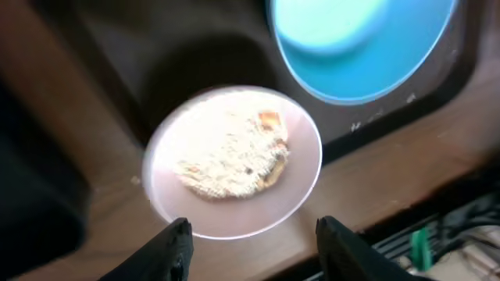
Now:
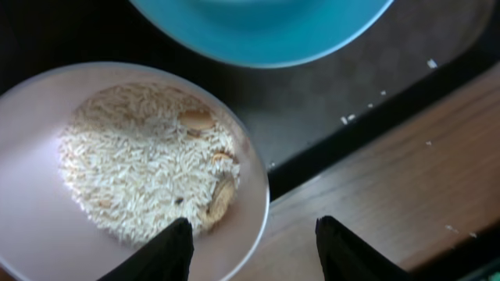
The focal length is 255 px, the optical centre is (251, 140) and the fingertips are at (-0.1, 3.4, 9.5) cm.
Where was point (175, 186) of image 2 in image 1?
[249, 161]
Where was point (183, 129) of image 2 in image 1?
[261, 124]
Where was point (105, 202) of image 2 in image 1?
[193, 168]
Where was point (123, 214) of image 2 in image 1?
[205, 177]
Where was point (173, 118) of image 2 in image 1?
[256, 116]
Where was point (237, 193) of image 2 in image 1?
[285, 169]
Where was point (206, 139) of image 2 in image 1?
[274, 133]
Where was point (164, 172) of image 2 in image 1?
[243, 151]
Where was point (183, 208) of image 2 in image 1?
[251, 176]
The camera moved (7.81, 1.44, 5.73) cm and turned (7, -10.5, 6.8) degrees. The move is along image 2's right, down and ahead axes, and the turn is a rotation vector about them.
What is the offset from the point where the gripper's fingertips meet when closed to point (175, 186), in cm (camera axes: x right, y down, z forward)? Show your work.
Match in image 1: (249, 161)
Lens distortion: small
Corrected for the turn = (249, 161) rotated by (-7, 10.5, -6.8) degrees = (301, 191)
Shift in x = 301 - 175 = 126 px
Pixels from centre = 301 - 251 = 50 px
Depth = (focal length × move right - pixels from centre × move ahead) / shift = (255 × 7.81 - 50 × 5.73) / 126 = (1991.55 - 286.5) / 126 = 1705.05 / 126 = 13.5 cm
Right of the camera = (x - centre x) × depth / focal length = (175 - 251) × 13.5 / 255 = -4.0 cm
Down from the camera = (y - centre y) × depth / focal length = (186 - 140) × 13.5 / 255 = 2.4 cm
From the fingertips = (right, down, depth) - fingertips = (-4.0, 2.4, 13.5) - (-0.1, 3.4, 9.5) = (-3.9, -1.0, 4.0) cm
Between the fingers? no
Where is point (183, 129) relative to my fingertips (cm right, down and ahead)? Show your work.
Match in image 1: (261, 124)
Lens distortion: small
Corrected for the turn = (261, 124) rotated by (-7, 10.5, -6.8) degrees = (308, 151)
Shift in x = 308 - 183 = 125 px
Pixels from centre = 308 - 251 = 57 px
Depth = (focal length × move right - pixels from centre × move ahead) / shift = (255 × 7.81 - 57 × 5.73) / 125 = (1991.55 - 326.61) / 125 = 1664.94 / 125 = 13.3 cm
Right of the camera = (x - centre x) × depth / focal length = (183 - 251) × 13.3 / 255 = -3.5 cm
Down from the camera = (y - centre y) × depth / focal length = (129 - 140) × 13.3 / 255 = -0.6 cm
From the fingertips = (right, down, depth) - fingertips = (-3.5, -0.6, 13.3) - (-0.1, 3.4, 9.5) = (-3.4, -4.0, 3.8) cm
Between the fingers? no
